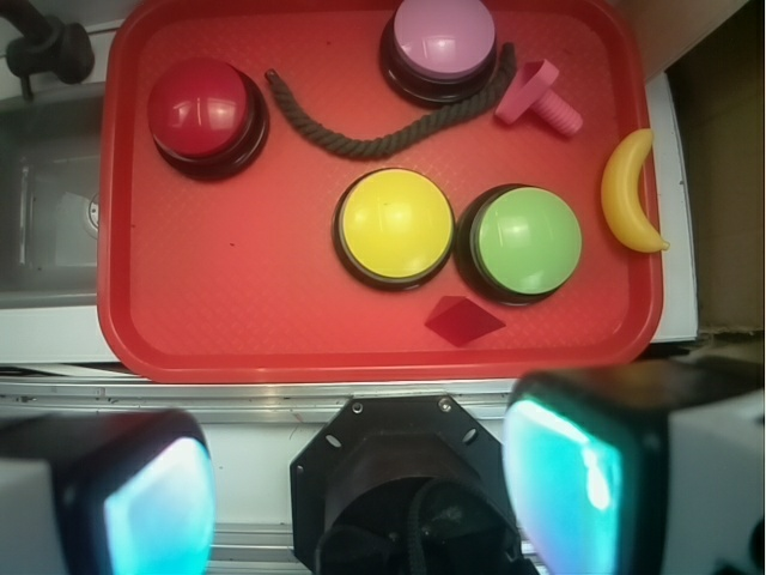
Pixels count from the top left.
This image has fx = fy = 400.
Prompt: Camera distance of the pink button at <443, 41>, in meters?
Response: 0.260 m, roughly.

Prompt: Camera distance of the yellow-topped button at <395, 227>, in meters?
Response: 0.262 m, roughly.

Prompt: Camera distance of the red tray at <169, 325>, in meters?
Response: 0.292 m, roughly.

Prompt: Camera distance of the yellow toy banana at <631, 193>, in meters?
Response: 0.265 m, roughly.

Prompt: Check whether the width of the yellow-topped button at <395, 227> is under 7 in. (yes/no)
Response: Yes

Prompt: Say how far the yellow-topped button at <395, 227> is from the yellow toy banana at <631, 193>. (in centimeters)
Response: Straight line: 16.8 cm.

